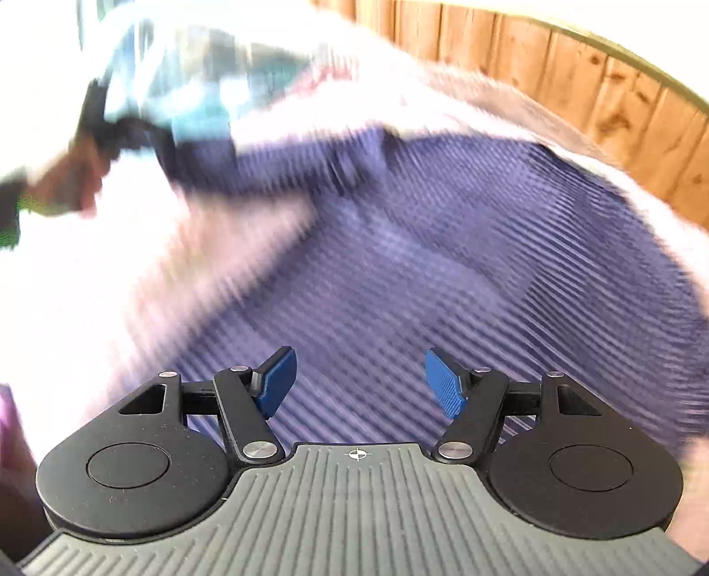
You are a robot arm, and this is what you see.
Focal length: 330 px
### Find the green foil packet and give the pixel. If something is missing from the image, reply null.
null

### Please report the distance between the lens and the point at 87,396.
0.238 metres.

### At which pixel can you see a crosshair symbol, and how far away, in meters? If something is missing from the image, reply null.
357,454, 0.061 metres

